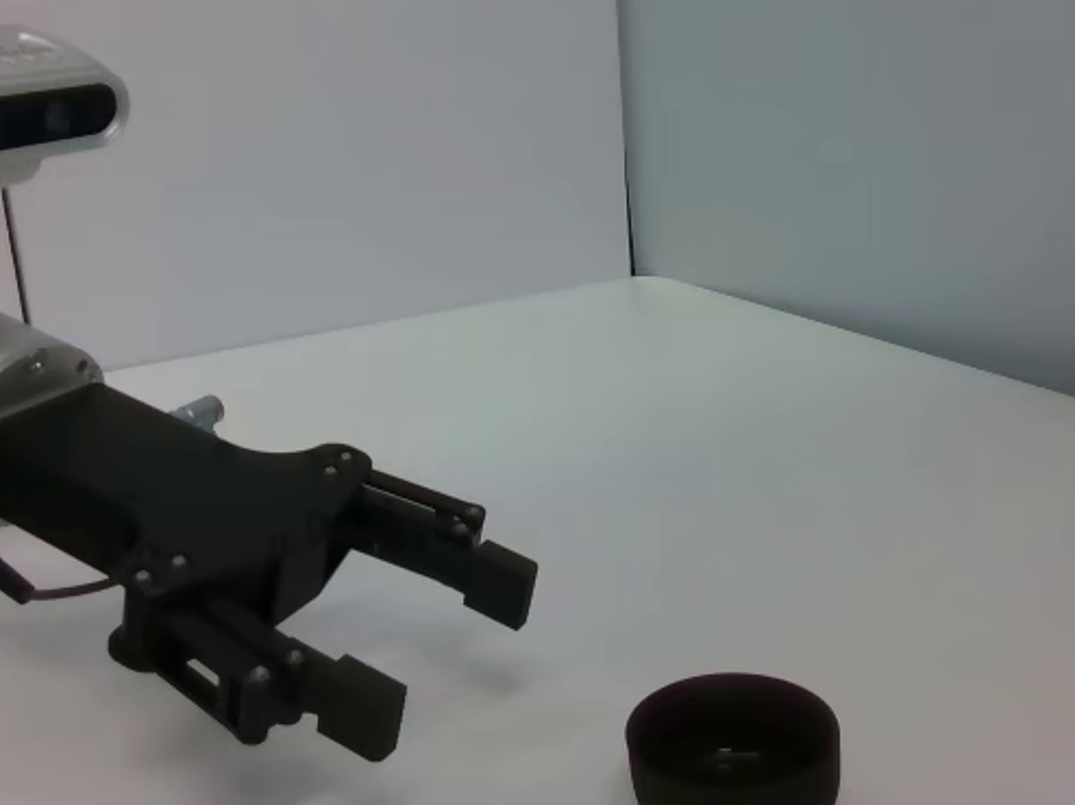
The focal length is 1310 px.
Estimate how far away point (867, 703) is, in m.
0.385
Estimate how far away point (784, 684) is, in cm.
35.2
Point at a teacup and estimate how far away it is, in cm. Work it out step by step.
Location: (730, 753)
Edge pixels: (625, 738), (838, 738)
Span in pixels = 838 - 625 = 213 px
Real span ≈ 5.4 cm
Depth = focal length · real span / span in pixels = 1310 · 5.4 / 213 = 33.2 cm
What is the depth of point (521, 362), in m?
0.765
